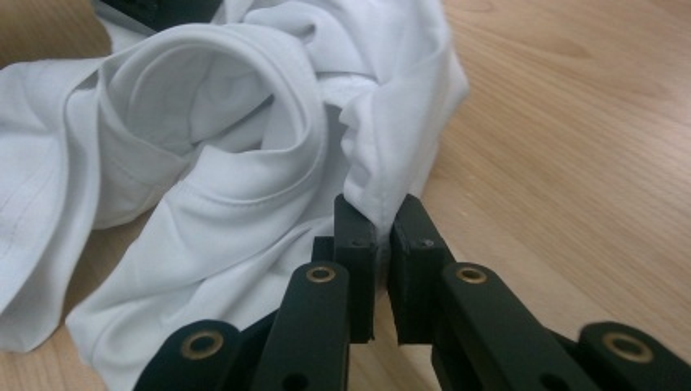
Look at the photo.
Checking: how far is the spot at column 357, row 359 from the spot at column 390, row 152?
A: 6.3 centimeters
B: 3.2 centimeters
A
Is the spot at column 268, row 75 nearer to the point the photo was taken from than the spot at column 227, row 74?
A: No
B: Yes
B
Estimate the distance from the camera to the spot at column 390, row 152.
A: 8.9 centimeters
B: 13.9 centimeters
A
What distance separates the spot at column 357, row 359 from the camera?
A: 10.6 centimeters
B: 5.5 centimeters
A
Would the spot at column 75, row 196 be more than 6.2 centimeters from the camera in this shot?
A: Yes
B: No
A
